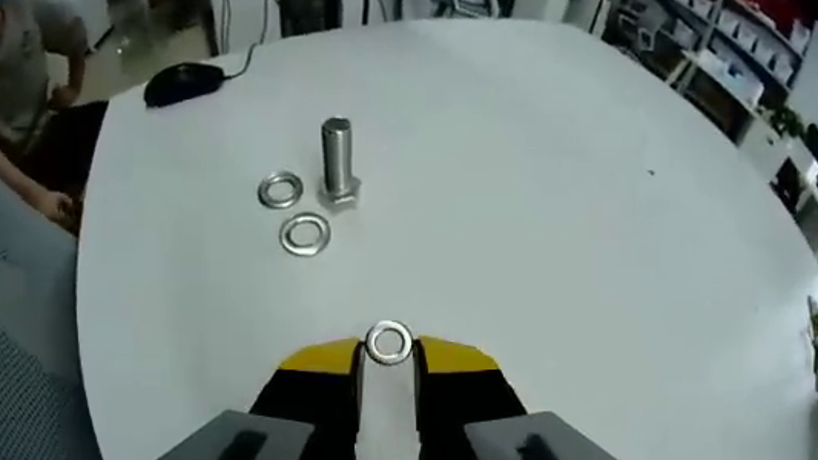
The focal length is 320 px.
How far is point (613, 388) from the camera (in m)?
0.15
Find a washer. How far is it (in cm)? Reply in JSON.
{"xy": [281, 178], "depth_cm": 25.9}
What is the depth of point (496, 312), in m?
0.19
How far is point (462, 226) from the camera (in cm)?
23.8
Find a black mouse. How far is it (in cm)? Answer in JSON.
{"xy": [181, 82], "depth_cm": 32.8}
